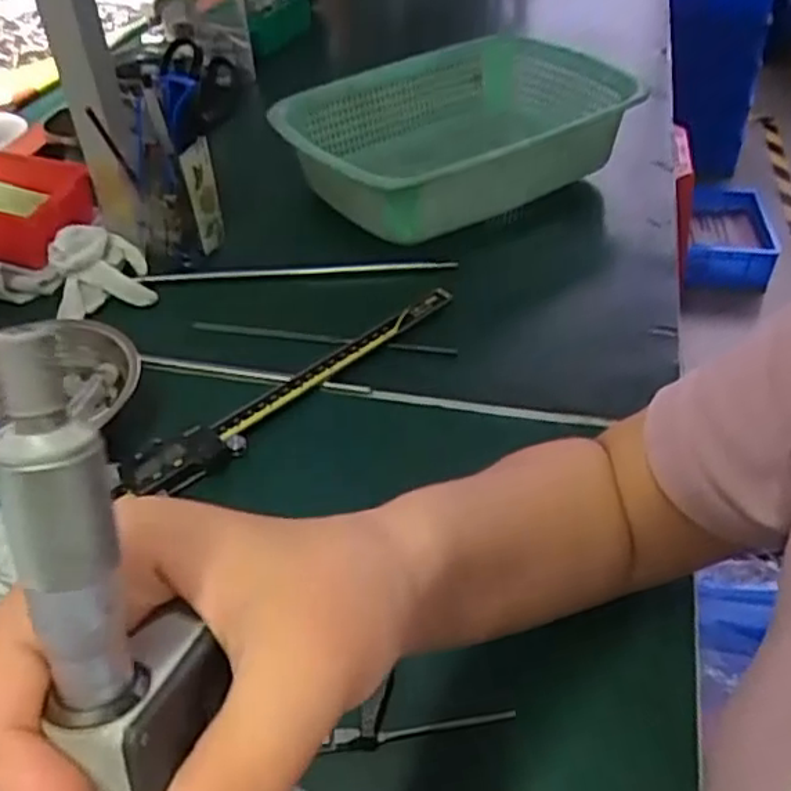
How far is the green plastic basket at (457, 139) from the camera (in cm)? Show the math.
Edge pixels: (307, 184), (639, 79)
True size ~ 32.6 cm
Size in pixels = sqrt((639 - 307)**2 + (184 - 79)**2) = 348 px
Focal length ~ 790 px
Depth = focal length * true size / size in pixels = 790 * 32.6 / 348 = 74.0 cm
